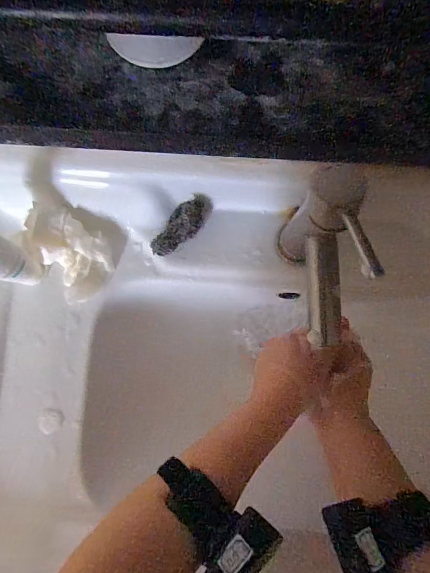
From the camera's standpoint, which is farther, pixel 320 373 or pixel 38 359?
pixel 38 359

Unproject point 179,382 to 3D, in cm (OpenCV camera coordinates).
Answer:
(-5.0, 13.5, 51.5)

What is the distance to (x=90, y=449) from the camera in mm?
446

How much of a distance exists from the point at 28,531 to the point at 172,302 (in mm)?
307

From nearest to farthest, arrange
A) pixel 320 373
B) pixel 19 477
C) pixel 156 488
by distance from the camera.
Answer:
pixel 156 488
pixel 320 373
pixel 19 477

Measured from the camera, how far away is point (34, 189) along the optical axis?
1.314ft

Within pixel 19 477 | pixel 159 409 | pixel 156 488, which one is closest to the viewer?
pixel 156 488

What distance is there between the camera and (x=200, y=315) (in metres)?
0.521

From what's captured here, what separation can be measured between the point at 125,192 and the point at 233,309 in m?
0.218

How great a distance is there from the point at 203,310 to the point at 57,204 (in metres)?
0.230

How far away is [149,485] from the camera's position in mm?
303

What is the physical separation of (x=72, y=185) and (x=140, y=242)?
0.101 meters

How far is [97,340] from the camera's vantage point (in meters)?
0.457

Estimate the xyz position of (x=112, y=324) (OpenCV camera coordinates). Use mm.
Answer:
(-130, 48, 464)

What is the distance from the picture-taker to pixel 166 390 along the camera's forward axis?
0.507 meters

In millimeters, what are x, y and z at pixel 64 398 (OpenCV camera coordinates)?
(-181, 135, 443)

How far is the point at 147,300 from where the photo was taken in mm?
485

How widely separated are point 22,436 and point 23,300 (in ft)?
0.520

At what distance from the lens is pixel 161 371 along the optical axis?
1.658 ft

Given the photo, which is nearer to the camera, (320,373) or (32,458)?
(320,373)

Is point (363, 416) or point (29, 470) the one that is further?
point (29, 470)

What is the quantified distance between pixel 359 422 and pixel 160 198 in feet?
1.077

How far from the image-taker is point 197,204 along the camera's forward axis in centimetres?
43.3
